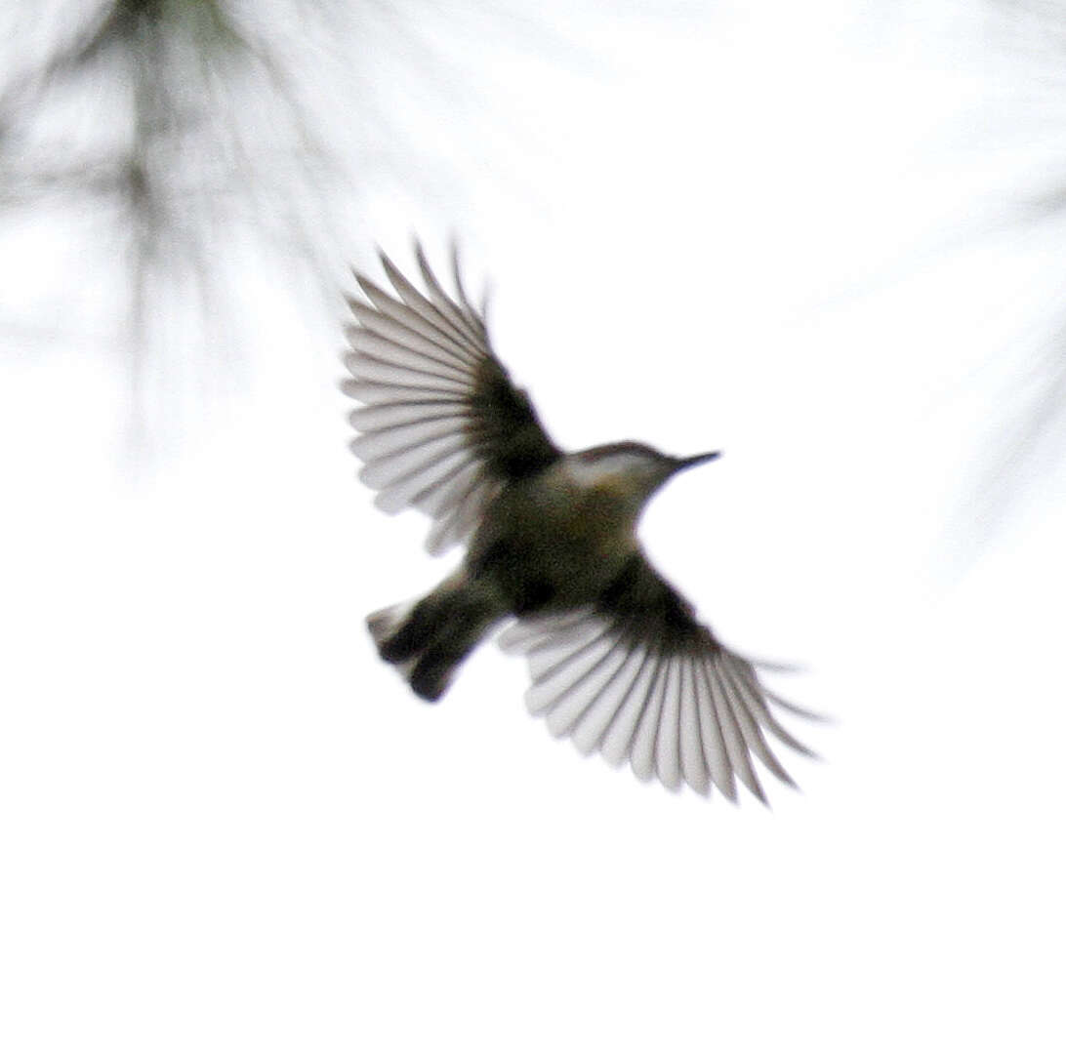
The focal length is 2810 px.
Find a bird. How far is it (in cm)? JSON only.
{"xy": [542, 552], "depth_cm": 71.9}
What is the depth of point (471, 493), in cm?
72.5
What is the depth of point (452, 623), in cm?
73.1
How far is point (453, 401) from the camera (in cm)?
73.2
